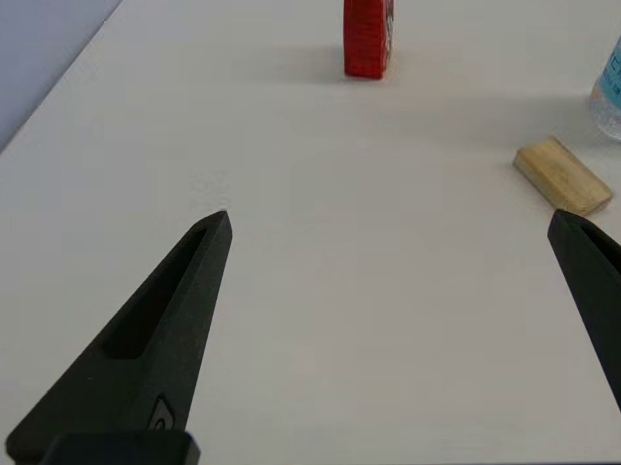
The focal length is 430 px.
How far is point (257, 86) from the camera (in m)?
0.36
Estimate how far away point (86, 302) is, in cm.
24.9
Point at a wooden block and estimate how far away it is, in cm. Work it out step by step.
Location: (549, 165)
Edge pixels: (526, 146), (595, 209)
Size in the image = √((595 - 526)² + (209 - 146)²) = 93 px
Real size ≈ 6.2 cm
Depth = focal length × real size / size in the image = 430 × 6.2 / 93 = 28.7 cm
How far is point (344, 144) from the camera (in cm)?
32.0
